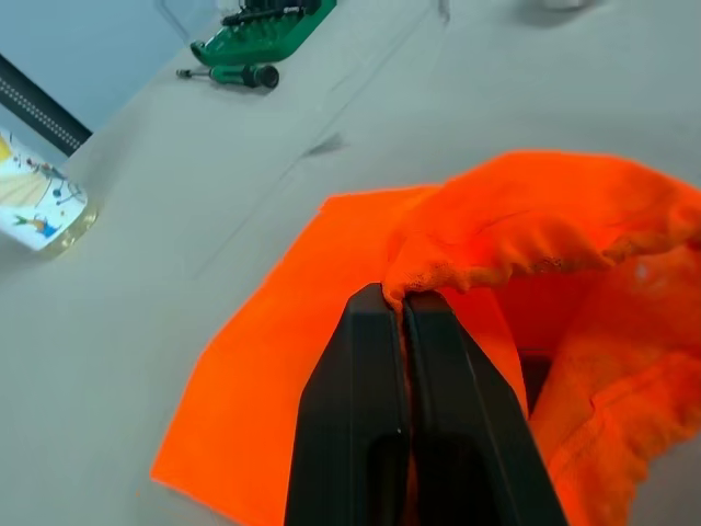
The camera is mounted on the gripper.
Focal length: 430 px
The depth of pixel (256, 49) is 388 mm.
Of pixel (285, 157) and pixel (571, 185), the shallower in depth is pixel (571, 185).
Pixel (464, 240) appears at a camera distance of 85 mm.
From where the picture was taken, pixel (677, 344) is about 98 mm away.
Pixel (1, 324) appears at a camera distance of 343 mm.
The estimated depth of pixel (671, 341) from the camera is 98 mm.
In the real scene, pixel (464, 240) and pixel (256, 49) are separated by 374 mm, point to point.
